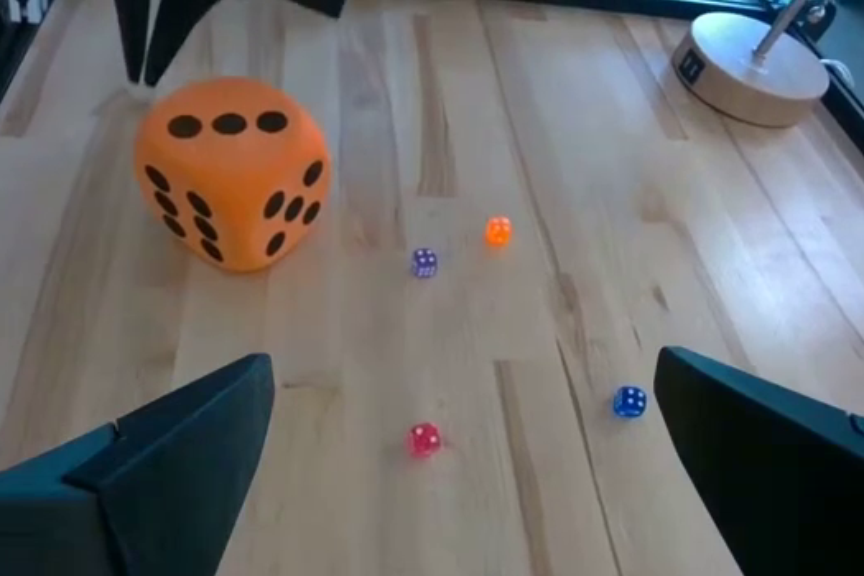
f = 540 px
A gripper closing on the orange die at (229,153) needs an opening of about 10.4 cm.
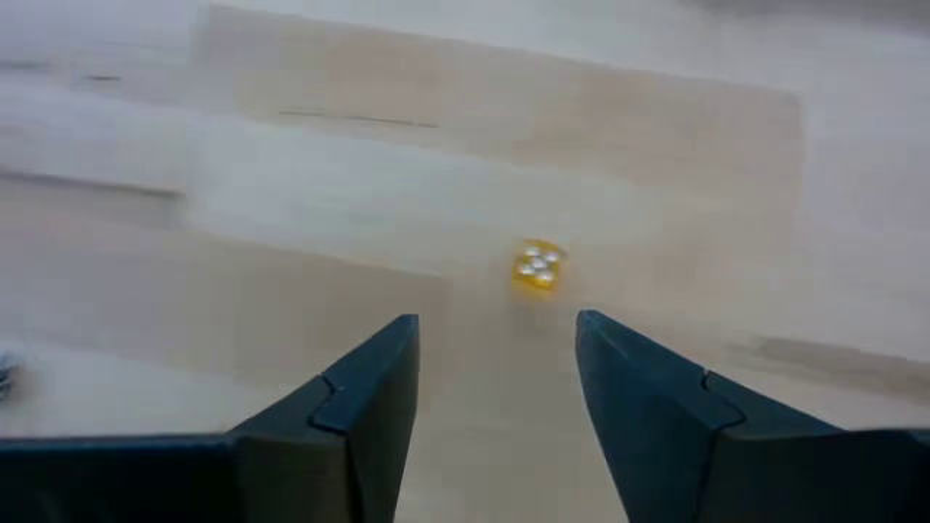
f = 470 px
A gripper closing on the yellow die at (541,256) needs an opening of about 1.5 cm.
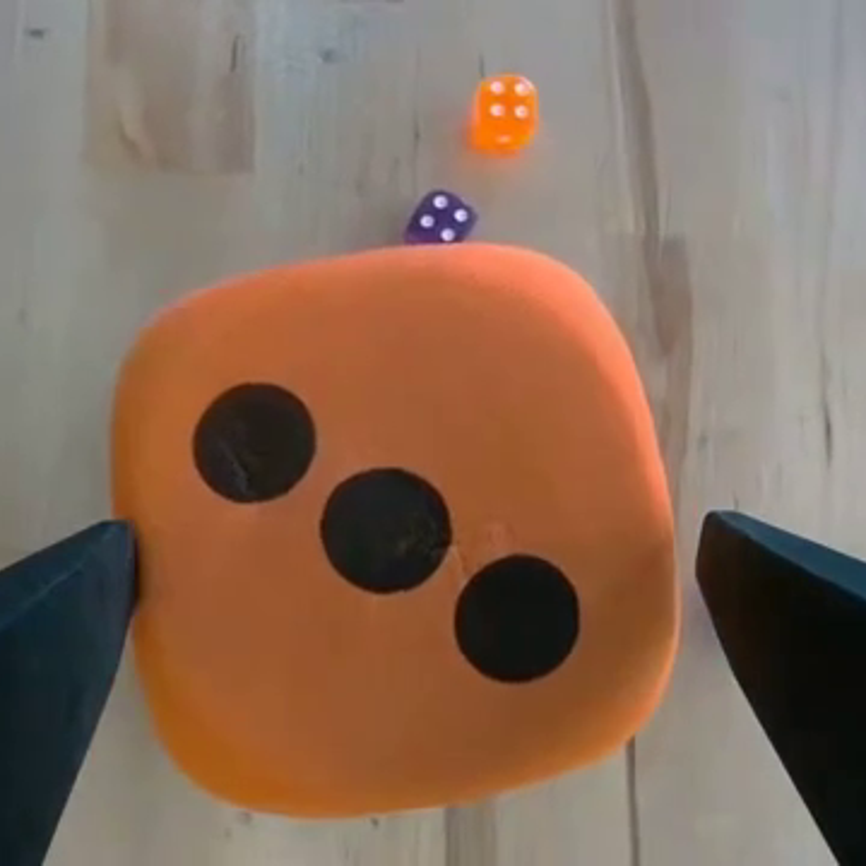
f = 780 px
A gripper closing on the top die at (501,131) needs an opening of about 1.6 cm.
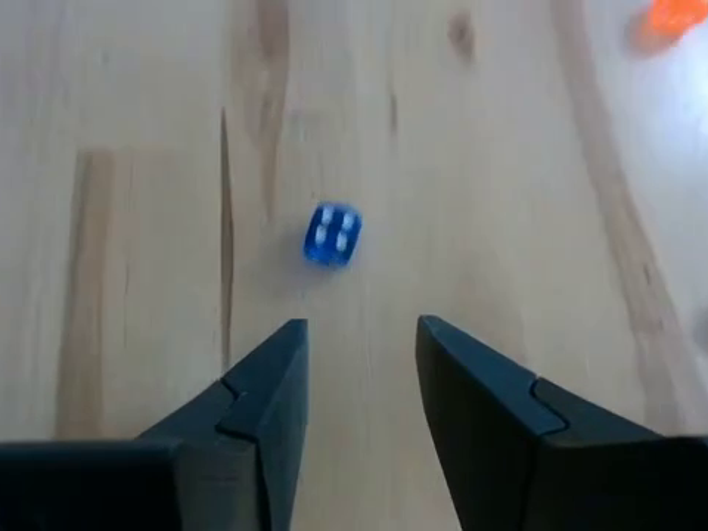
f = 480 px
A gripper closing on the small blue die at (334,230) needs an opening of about 1.3 cm.
